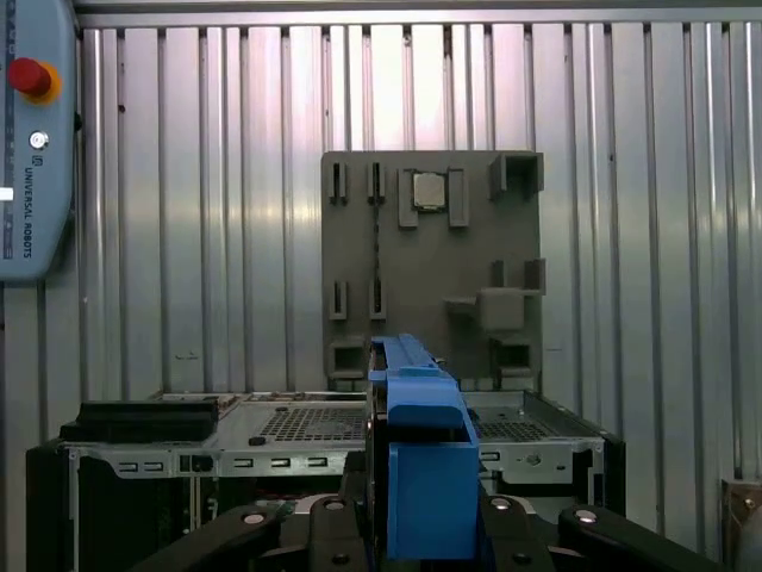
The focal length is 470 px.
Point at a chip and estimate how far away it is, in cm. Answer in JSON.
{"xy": [430, 192], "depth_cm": 44.2}
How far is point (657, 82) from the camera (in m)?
0.465
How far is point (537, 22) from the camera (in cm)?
46.4
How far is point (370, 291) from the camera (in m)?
0.432
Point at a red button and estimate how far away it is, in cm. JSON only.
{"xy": [30, 78], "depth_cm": 39.6}
